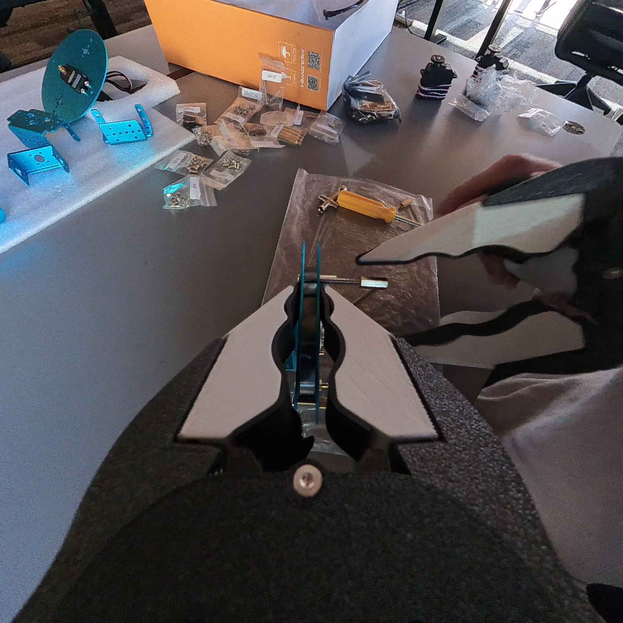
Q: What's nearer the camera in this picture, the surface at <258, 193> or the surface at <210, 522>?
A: The surface at <210, 522>, it seems.
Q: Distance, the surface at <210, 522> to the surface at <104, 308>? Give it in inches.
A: I'd say 10.5 inches.
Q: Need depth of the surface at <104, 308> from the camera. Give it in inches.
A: About 9.6 inches.
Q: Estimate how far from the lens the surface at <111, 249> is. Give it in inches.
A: 10.7 inches.
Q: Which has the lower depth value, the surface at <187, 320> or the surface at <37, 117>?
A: That's the surface at <187, 320>.
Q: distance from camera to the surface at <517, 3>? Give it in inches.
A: I'd say 103.7 inches.
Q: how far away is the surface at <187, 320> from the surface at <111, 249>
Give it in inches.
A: Straight line: 4.7 inches.
